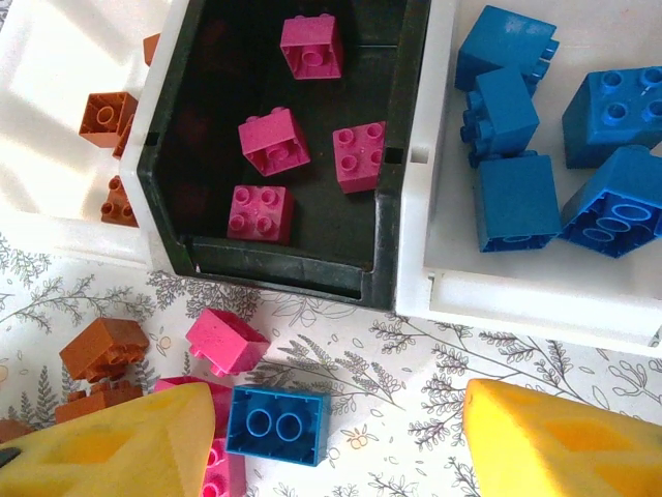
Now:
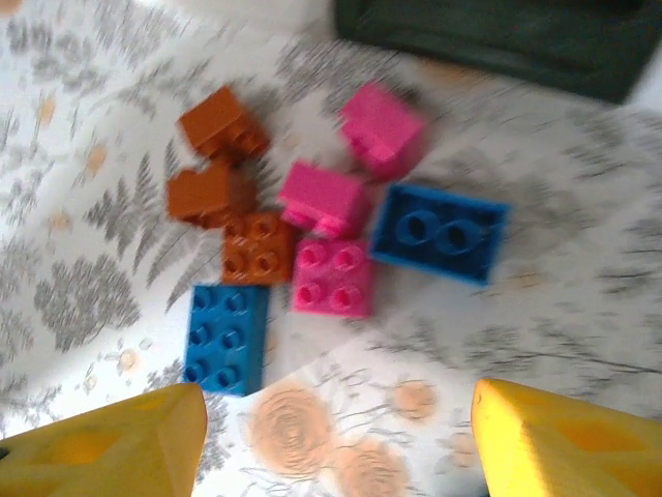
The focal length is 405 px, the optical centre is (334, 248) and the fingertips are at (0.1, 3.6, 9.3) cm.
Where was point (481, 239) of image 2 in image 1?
[310, 424]
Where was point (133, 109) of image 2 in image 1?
[31, 324]
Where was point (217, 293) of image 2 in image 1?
out of view
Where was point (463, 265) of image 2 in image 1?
[297, 451]
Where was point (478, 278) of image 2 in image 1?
[307, 461]
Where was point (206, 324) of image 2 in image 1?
out of view
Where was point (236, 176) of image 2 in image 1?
[119, 385]
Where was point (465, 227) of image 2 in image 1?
[298, 415]
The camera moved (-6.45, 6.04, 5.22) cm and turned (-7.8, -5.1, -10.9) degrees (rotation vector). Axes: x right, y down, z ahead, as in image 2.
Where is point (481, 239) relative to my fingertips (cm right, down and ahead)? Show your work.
Match in image 1: (310, 424)
Lens distortion: small
Without the rotation = (310, 424) rotated by (7.8, 5.1, 10.9) degrees = (320, 358)
Shift in x = 320 - 481 = -161 px
Pixels from centre = 320 - 334 = -14 px
Depth = (focal length * move right - pixels from centre * move ahead) / shift = (405 * (-6.45) - (-14) * 5.22) / (-161) = (-2612.25 - (-73.08)) / (-161) = -2539.17 / (-161) = 15.8 cm
Right of the camera = (x - centre x) * depth / focal length = (481 - 334) * 15.8 / 405 = 5.7 cm
Down from the camera = (y - centre y) * depth / focal length = (239 - 248) * 15.8 / 405 = -0.4 cm
From the fingertips = (right, down, depth) - fingertips = (5.7, -0.4, 15.8) - (0.1, 3.6, 9.3) = (5.6, -4.0, 6.5) cm
Would closing now pinch that exact spot? no
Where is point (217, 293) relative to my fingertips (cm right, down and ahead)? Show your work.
Match in image 1: out of view, so can't triangulate
Depth by eye: about 18.3 cm
Right of the camera = (x - centre x) * depth / focal length = (217 - 334) * 18.3 / 405 = -5.3 cm
Down from the camera = (y - centre y) * depth / focal length = (293 - 248) * 18.3 / 405 = 2.0 cm
From the fingertips = (right, down, depth) - fingertips = (-5.3, 2.0, 18.3) - (0.1, 3.6, 9.3) = (-5.4, -1.6, 9.0) cm
Would closing now pinch that exact spot? no
